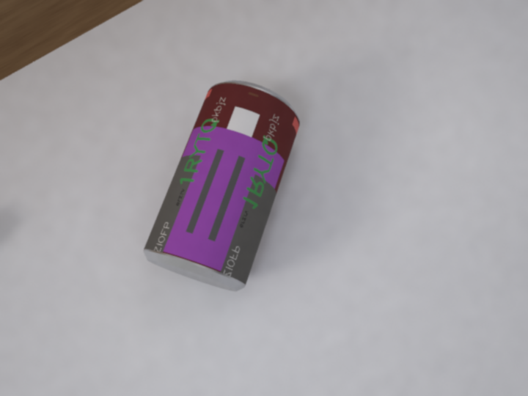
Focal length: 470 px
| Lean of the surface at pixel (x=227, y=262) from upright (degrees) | 48° |
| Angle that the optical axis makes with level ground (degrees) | 73° |
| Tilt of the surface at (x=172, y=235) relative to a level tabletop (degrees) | 21° |
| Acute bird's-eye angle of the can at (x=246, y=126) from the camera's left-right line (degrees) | 72° |
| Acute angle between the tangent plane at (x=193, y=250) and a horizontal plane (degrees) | 6° |
